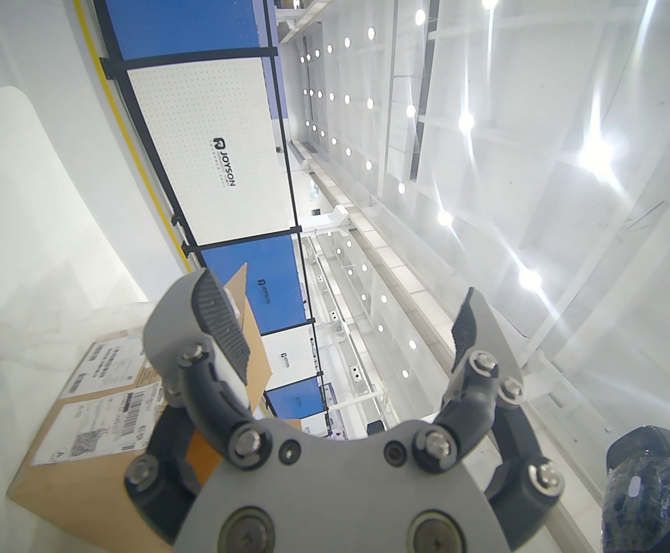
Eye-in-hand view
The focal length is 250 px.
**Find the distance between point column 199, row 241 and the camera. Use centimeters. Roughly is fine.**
approx. 247 centimeters

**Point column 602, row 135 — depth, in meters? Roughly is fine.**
approx. 2.86 meters

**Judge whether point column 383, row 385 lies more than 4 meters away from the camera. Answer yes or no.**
yes

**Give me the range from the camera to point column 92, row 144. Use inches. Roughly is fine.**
approx. 53 inches

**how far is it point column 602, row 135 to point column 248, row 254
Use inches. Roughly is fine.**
approx. 183 inches

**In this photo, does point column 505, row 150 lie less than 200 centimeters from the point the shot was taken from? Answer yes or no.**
no

